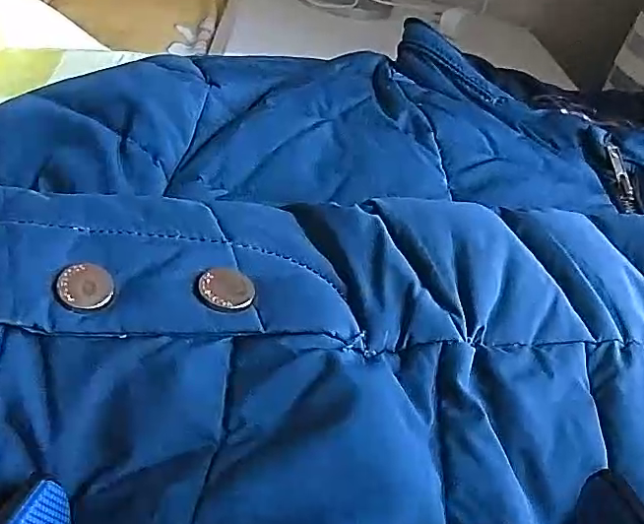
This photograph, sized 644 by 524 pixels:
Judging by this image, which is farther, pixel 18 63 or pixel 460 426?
pixel 18 63

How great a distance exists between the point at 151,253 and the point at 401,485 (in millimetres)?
70

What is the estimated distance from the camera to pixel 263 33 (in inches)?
27.99

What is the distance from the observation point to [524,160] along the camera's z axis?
9.46 inches

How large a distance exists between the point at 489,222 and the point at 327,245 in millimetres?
47

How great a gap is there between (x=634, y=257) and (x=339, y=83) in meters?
0.142

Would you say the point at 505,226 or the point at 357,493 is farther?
the point at 505,226

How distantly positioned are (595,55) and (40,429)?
1185 millimetres

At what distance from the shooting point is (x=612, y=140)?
27.2 centimetres

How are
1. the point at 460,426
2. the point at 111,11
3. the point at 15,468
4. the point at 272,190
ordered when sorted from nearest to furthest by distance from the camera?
1. the point at 15,468
2. the point at 460,426
3. the point at 272,190
4. the point at 111,11

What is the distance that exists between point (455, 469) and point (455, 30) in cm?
86.3

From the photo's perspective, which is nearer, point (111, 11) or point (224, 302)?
point (224, 302)

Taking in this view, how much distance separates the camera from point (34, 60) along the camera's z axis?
26.0 centimetres

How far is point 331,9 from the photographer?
32.42 inches

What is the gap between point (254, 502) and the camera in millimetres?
97

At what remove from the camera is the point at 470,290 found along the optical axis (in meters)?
0.139

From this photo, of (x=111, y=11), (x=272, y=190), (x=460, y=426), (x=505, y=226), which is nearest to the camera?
(x=460, y=426)

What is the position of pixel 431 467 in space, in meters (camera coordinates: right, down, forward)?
(0.021, 0.038, 0.109)

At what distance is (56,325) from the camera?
110 mm

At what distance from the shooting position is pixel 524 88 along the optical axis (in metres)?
0.307

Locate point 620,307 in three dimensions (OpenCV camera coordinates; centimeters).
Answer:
(7.9, 1.1, 14.8)

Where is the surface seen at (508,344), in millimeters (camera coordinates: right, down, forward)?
(42, 18, 132)

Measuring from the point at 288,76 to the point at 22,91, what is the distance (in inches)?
4.65
